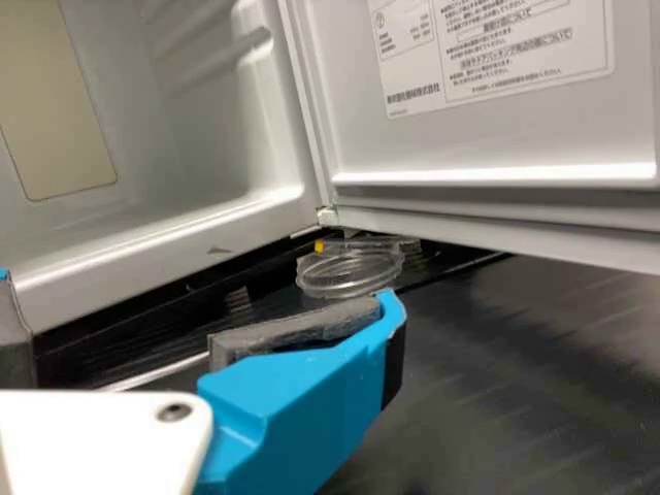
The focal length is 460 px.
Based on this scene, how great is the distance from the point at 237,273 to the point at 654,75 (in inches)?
12.57

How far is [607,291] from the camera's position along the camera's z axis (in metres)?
0.276

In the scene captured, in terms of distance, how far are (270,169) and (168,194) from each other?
0.736 ft

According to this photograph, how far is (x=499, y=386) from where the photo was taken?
214 mm

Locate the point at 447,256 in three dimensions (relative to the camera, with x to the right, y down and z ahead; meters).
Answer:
(0.101, 0.010, 0.394)

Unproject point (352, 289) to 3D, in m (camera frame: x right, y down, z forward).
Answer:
(0.019, 0.036, 0.372)

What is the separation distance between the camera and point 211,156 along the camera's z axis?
58.1 centimetres

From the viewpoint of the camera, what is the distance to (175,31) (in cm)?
55.8

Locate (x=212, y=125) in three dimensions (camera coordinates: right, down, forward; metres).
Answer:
(-0.139, -0.144, 0.557)

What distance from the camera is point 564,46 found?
201 mm

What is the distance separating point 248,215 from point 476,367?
9.95 inches

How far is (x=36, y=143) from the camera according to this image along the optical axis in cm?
54.6

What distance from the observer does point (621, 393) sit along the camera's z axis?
0.190 m

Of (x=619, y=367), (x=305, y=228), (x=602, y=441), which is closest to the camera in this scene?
(x=602, y=441)

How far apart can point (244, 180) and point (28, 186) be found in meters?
0.255

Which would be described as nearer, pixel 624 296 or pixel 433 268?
pixel 624 296

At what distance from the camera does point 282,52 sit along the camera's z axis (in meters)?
0.421

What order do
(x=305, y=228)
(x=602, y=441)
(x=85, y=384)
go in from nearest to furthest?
1. (x=602, y=441)
2. (x=85, y=384)
3. (x=305, y=228)

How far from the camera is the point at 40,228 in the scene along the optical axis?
555 mm

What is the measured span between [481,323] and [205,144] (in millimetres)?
435

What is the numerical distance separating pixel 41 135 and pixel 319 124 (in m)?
0.360

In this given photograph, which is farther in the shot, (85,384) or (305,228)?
(305,228)

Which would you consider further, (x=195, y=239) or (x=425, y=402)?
(x=195, y=239)
